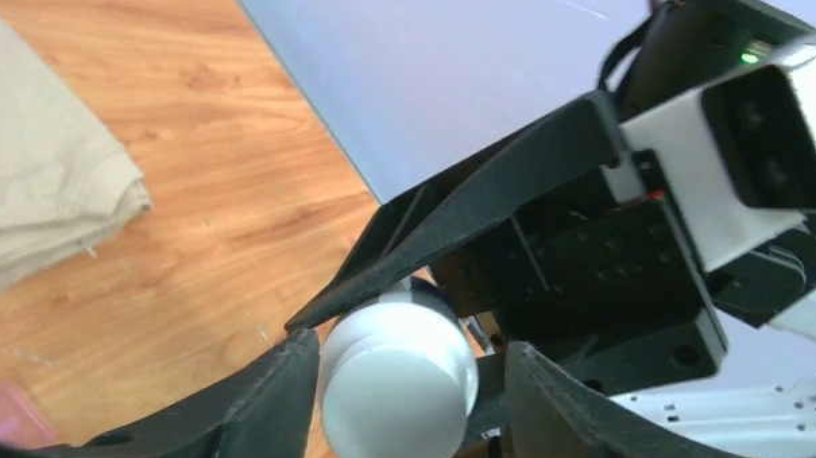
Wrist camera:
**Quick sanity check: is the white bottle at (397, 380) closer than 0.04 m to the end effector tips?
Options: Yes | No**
Yes

